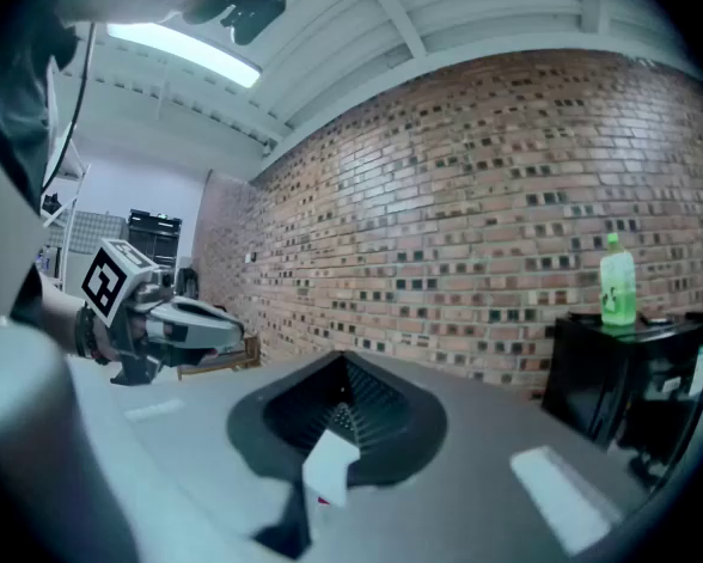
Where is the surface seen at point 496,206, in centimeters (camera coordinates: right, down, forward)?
(56.8, -27.9, 56.2)

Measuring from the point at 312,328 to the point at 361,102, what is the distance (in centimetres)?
162.2

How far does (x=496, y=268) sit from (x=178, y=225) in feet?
23.882

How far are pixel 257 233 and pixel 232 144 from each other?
1210 mm

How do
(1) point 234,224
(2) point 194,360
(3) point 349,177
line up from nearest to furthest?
(2) point 194,360 < (3) point 349,177 < (1) point 234,224

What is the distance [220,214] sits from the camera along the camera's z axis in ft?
8.986

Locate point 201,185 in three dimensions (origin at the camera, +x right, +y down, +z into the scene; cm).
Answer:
(-504.9, -314.1, 445.3)

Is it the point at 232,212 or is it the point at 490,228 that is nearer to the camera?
the point at 490,228

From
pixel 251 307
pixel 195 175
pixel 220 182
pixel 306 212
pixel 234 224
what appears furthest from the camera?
pixel 195 175

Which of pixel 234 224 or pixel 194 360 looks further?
pixel 234 224

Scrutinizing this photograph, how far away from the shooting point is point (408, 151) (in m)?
0.771

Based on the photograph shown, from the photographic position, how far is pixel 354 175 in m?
0.969

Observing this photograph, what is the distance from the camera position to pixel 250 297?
166.5 centimetres

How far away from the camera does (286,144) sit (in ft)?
4.912

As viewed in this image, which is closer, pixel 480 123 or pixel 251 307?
pixel 480 123

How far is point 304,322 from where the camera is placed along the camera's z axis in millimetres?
1158

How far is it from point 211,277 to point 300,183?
105.92 inches

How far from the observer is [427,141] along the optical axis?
711mm

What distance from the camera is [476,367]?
1.947ft

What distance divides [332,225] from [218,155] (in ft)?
5.946

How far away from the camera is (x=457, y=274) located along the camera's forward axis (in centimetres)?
65.8

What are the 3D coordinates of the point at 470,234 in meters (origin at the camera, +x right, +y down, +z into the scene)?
(0.469, -0.175, 0.627)

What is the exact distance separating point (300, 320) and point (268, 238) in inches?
33.10
